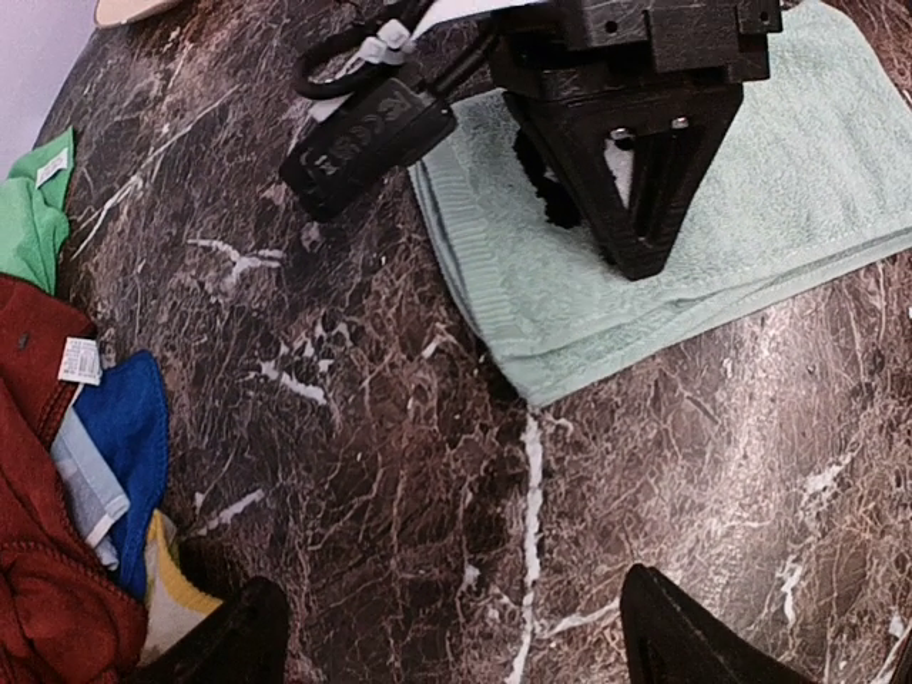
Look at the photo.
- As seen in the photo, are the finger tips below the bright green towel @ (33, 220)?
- Yes
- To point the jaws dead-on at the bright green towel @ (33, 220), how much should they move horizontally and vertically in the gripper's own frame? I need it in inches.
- Left: 12.1 in, up: 2.5 in
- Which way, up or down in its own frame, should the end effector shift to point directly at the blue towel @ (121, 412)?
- Down
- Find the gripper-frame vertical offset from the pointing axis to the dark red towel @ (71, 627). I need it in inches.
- Down: 4.0 in
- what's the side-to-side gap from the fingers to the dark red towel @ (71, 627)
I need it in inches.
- Left: 7.1 in
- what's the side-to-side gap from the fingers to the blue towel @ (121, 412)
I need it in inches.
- Left: 7.1 in
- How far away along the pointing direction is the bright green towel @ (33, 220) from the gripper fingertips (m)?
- 0.214 m
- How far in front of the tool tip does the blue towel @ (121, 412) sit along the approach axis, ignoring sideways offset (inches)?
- 5.0 in
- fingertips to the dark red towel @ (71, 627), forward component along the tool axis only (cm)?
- 2.6 cm
